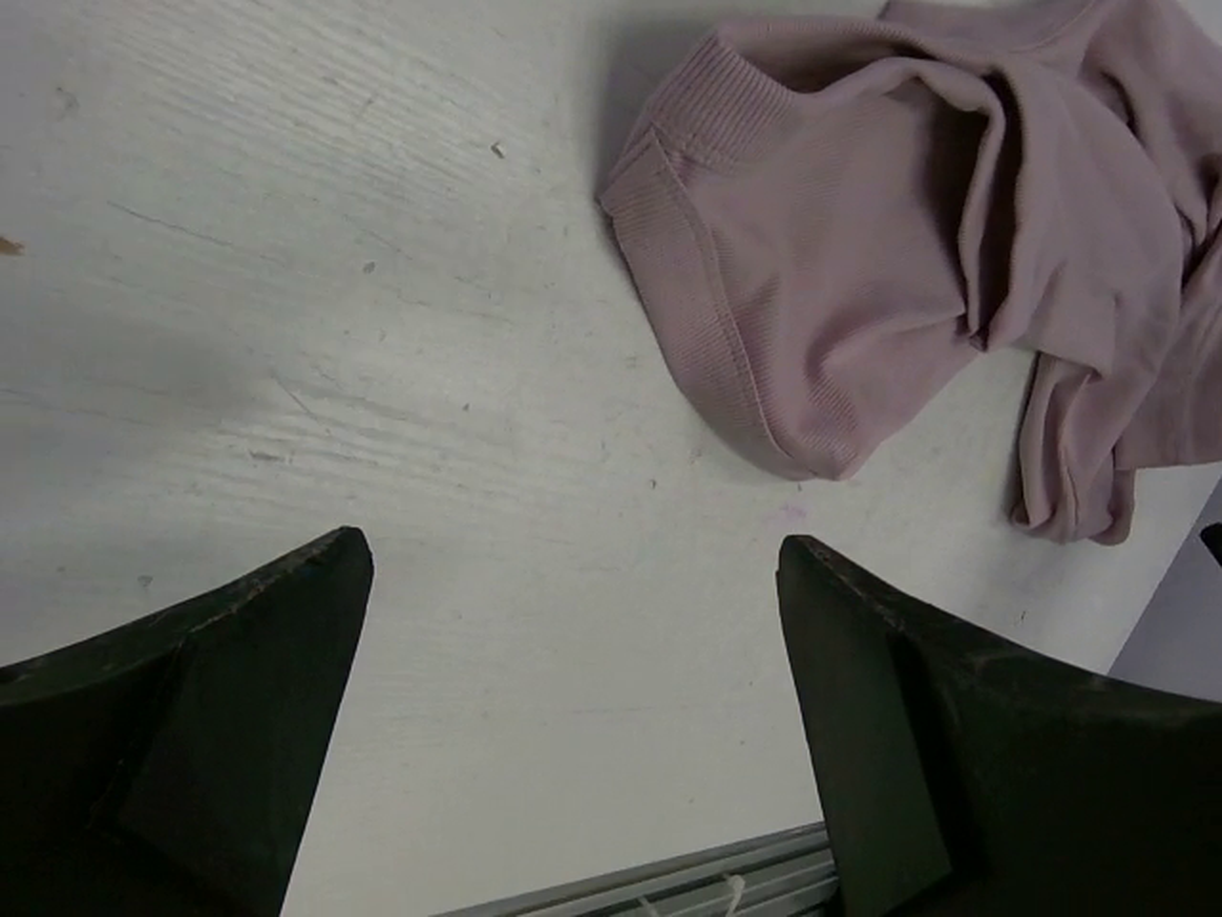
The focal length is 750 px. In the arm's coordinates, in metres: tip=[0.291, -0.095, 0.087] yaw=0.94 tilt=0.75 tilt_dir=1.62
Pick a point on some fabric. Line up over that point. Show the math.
Fabric: at (854, 205)
Going straight down, the gripper lands at: (420, 432)
Gap right in the picture ≈ 0.163 m
Gap up in the picture ≈ 0.050 m
Picture right, in the arm's axes = (cos(yaw), sin(yaw)) = (cos(0.94), sin(0.94)) = (0.590, 0.808)
Picture up, in the arm's axes = (-sin(yaw), cos(yaw)) = (-0.808, 0.590)
Move = gap right × picture right + gap up × picture up = 0.163 × (0.590, 0.808) + 0.050 × (-0.808, 0.590) = (0.056, 0.161) m
New position = tip + move = (0.291, -0.095) + (0.056, 0.161) = (0.347, 0.066) m
Distance to move = √(0.056² + 0.161²) = 0.170 m
Lined up to begin with (within 0.02 m)? 0.170 ≥ 0.02, so no
